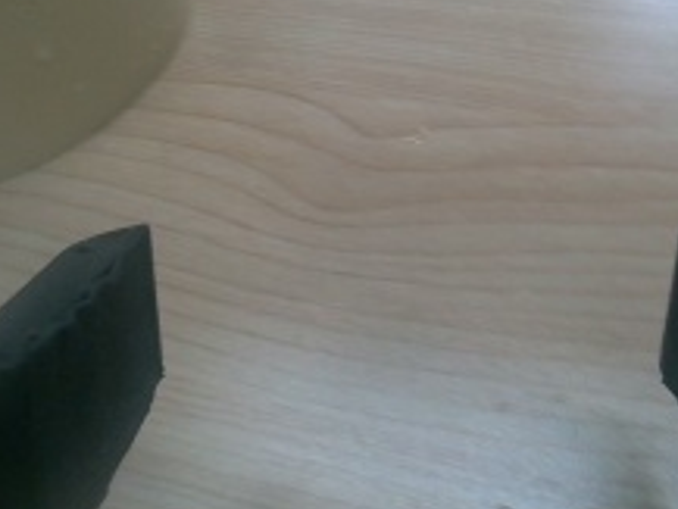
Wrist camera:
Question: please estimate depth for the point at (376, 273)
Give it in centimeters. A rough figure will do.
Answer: The z-distance from the camera to the point at (376, 273) is 14cm.

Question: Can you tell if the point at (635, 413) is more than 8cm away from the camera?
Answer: yes

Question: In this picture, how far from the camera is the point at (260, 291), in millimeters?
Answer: The point at (260, 291) sits 143mm from the camera.

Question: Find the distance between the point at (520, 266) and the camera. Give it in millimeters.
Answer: In camera coordinates, the point at (520, 266) has a depth of 136mm.

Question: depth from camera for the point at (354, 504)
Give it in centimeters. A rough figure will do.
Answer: From the lens, the point at (354, 504) is about 11cm away.

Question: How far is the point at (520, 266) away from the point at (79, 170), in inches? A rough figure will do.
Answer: Going straight from the point at (520, 266) to the point at (79, 170) covers 4in.

